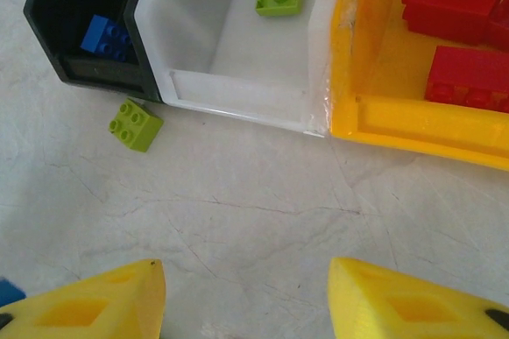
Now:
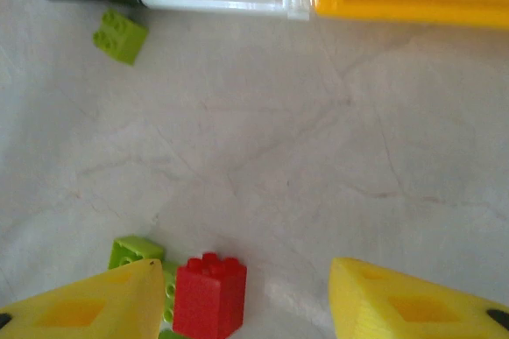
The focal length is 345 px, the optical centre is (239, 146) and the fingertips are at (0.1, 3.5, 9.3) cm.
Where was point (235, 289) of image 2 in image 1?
out of view
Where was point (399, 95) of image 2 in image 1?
[405, 210]
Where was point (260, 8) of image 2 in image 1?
[278, 122]
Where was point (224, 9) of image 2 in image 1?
[243, 118]
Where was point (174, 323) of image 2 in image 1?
out of view
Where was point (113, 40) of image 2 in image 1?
[129, 130]
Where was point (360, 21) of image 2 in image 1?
[371, 144]
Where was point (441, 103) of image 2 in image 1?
[445, 223]
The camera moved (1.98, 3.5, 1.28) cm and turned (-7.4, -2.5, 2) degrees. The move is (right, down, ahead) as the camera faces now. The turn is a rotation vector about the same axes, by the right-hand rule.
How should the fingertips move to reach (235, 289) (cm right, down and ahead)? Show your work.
Same point in image 1: out of view, so can't triangulate
Depth by eye ≈ 20.4 cm
Right of the camera = (x − centre x) × depth / focal length = (235 − 239) × 20.4 / 345 = -0.2 cm
Down from the camera = (y − centre y) × depth / focal length = (289 − 146) × 20.4 / 345 = 8.5 cm
Offset = (right, down, depth) − fingertips = (-0.2, 8.5, 20.4) − (0.1, 3.5, 9.3) = (-0.3, 5.0, 11.1) cm
Between the fingers? no
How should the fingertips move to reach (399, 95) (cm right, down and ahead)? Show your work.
Same point in image 1: (405, 210)
Lens distortion: small
Without the rotation = (405, 210) rotated by (7.4, 2.5, -2) degrees = (423, 160)
Parallax in y = 160 − 95 = 65 px
Pixels from centre = 160 − 146 = 14 px
Depth = (focal length × move down − pixels from centre × move ahead) / parallax = (345 × 3.5 − 14 × 1.28) / 65 = (1207.5 − 17.92) / 65 = 1189.58 / 65 = 18.3 cm
Right of the camera = (x − centre x) × depth / focal length = (399 − 239) × 18.3 / 345 = 8.5 cm
Down from the camera = (y − centre y) × depth / focal length = (95 − 146) × 18.3 / 345 = -2.7 cm
Offset = (right, down, depth) − fingertips = (8.5, -2.7, 18.3) − (0.1, 3.5, 9.3) = (8.4, -6.2, 9.0) cm
Between the fingers? no
